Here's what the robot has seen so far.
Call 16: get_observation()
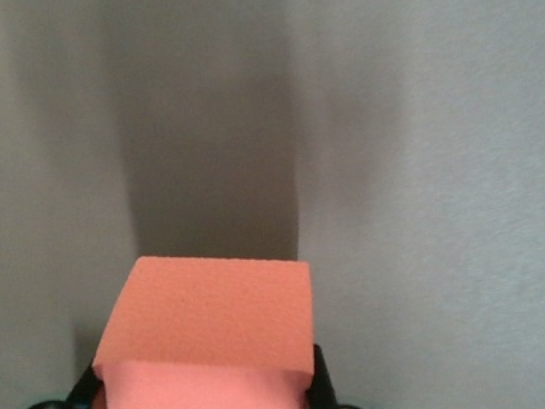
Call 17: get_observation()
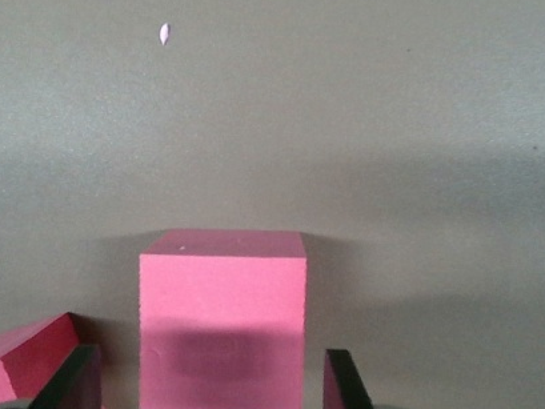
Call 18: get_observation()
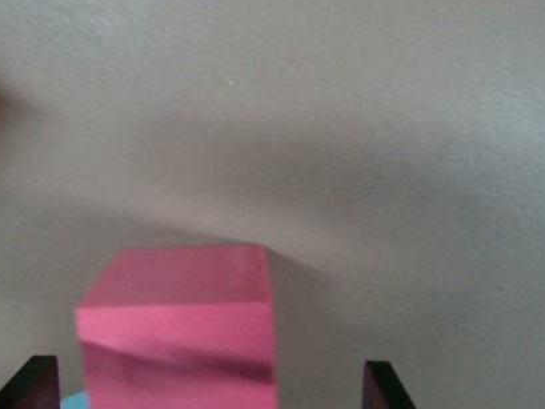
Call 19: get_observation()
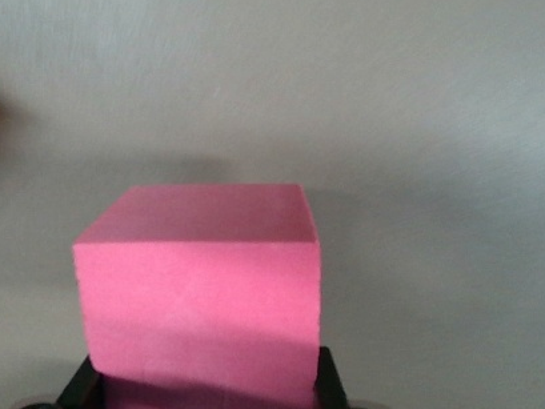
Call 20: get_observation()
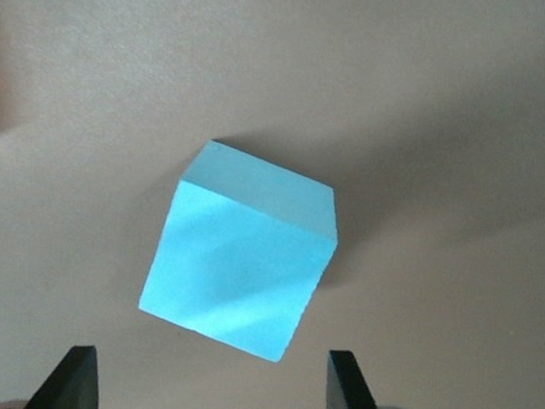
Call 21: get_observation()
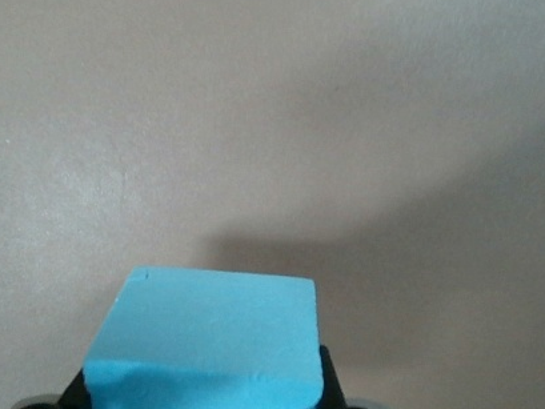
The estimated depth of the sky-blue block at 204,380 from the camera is 0.131 m.
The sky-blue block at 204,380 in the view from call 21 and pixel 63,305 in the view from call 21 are 0.124 m apart.
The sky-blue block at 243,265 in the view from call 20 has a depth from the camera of 0.193 m.
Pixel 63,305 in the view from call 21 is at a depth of 0.228 m.
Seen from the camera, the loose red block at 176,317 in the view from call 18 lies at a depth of 0.156 m.
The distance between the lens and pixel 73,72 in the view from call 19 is 0.209 m.
